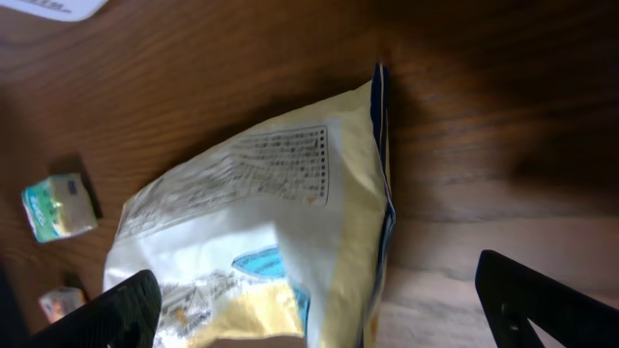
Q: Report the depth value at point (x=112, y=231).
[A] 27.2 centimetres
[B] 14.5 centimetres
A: A
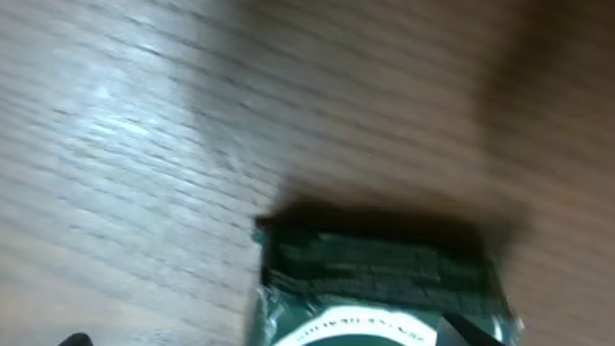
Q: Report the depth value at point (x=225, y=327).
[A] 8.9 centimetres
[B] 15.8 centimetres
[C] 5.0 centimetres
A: B
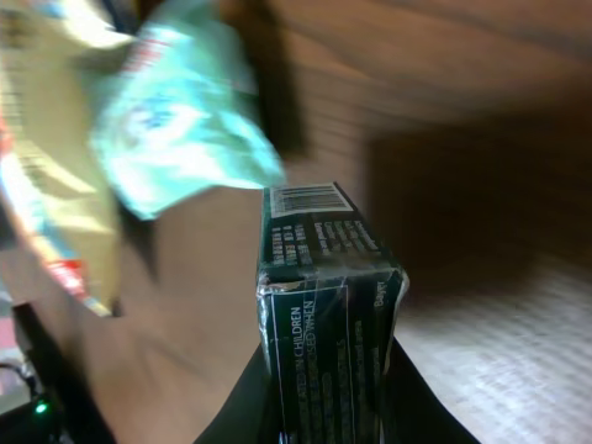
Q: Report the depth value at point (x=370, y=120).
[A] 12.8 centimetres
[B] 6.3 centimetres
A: A
